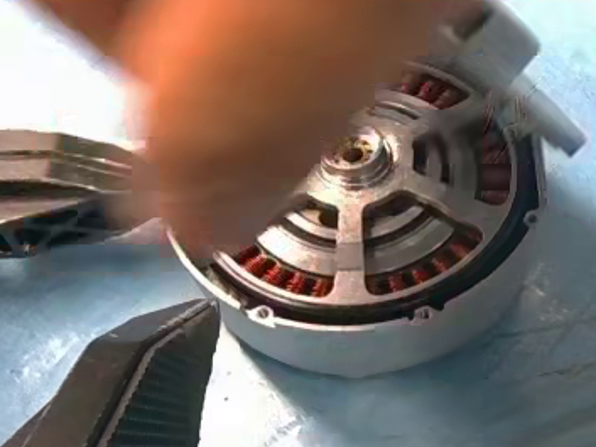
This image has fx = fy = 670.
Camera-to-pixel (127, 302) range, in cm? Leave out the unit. 18.7
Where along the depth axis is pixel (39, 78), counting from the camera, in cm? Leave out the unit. 24.7
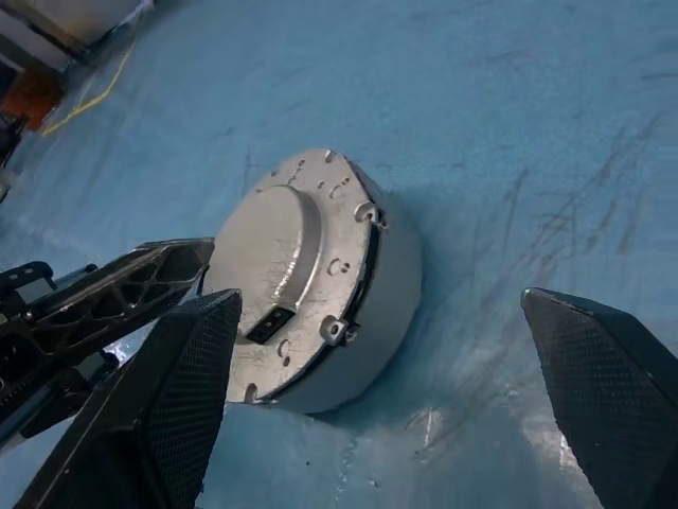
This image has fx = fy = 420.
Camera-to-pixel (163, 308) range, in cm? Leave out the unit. 16.7
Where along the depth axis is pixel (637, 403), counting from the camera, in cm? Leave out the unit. 6.5
